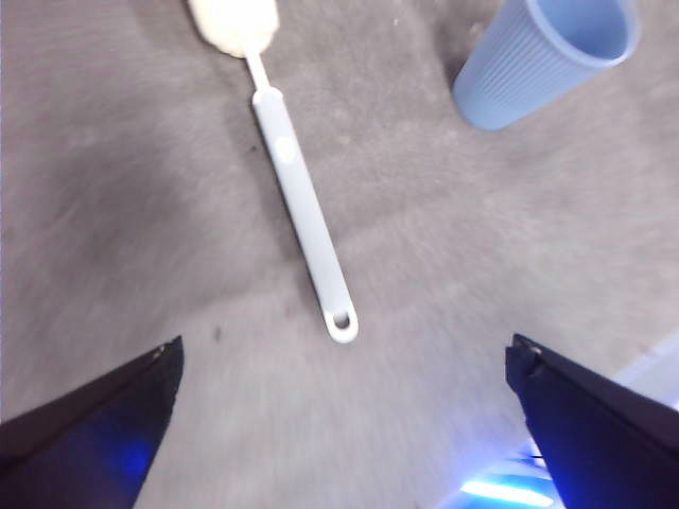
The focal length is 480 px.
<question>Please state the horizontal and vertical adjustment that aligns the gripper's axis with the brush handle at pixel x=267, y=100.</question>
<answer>0.051 m to the left; 0.057 m up</answer>
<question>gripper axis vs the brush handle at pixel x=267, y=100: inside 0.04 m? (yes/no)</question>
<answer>No</answer>
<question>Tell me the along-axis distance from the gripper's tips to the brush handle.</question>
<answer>~0.212 m</answer>
